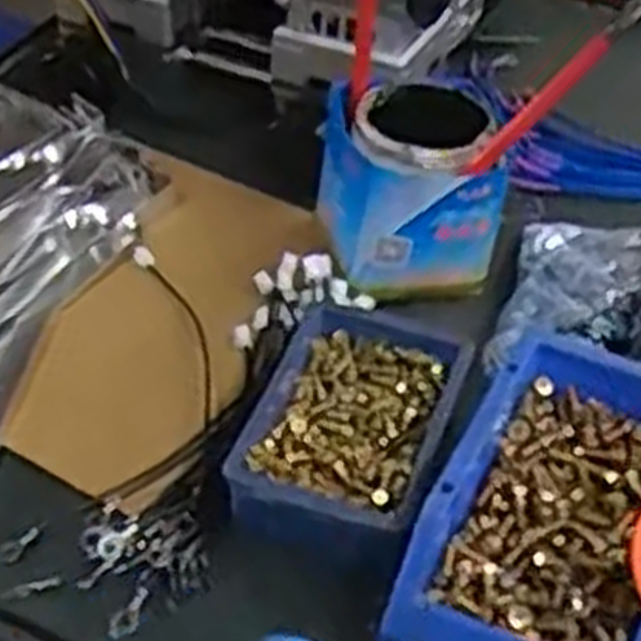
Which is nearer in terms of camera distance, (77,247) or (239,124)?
(77,247)

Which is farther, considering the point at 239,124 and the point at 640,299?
the point at 239,124

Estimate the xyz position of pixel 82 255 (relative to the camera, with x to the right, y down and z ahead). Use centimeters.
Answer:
(-15.2, -4.2, 75.7)

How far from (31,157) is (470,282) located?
11.95 inches

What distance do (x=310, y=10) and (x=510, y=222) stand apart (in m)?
0.199

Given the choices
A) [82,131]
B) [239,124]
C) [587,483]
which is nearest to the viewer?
[587,483]

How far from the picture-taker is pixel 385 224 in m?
0.711

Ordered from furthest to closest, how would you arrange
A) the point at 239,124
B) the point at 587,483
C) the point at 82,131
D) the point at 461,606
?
the point at 239,124, the point at 82,131, the point at 587,483, the point at 461,606

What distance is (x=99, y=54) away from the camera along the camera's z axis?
874 mm

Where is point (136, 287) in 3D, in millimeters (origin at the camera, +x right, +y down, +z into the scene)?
(-120, -22, 771)

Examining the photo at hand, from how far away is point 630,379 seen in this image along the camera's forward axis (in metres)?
0.620

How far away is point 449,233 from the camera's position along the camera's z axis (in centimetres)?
72.1

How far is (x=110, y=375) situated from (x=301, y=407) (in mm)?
189

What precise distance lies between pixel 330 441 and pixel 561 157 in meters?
0.350

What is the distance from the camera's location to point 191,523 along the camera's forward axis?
23.54 inches

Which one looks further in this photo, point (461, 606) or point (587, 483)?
point (587, 483)

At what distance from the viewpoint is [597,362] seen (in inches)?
24.50

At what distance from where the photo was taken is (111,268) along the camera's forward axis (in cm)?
75.7

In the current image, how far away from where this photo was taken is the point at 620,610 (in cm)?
54.8

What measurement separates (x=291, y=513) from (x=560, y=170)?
0.399 metres

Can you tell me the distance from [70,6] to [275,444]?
17.81 inches

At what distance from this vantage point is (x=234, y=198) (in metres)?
0.837

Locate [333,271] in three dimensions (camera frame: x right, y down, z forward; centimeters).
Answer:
(0.8, -3.0, 73.6)
